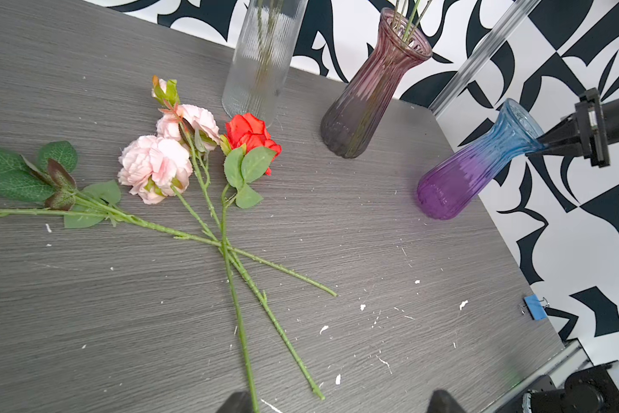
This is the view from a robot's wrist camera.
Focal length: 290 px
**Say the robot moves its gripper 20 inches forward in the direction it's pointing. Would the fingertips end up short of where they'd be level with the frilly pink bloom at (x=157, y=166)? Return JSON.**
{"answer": false}

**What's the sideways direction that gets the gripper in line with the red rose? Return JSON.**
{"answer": "left"}

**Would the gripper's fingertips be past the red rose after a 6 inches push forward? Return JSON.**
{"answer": false}

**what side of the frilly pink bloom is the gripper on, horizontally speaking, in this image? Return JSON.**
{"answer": "right"}

